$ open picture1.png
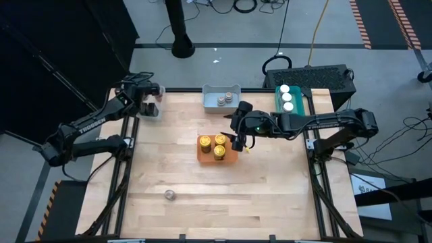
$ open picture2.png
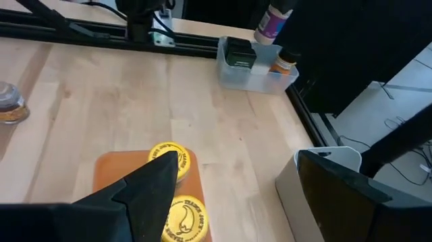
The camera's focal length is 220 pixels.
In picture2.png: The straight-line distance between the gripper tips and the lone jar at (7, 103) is 373 mm.
